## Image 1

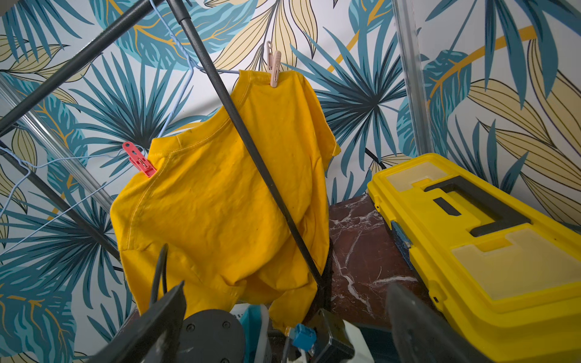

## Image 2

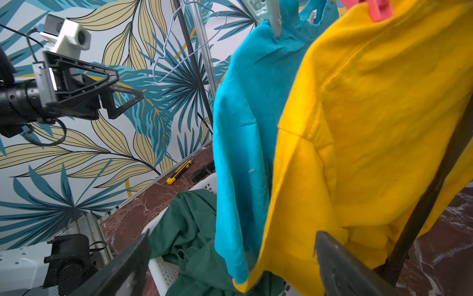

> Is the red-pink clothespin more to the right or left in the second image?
right
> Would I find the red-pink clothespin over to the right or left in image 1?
left
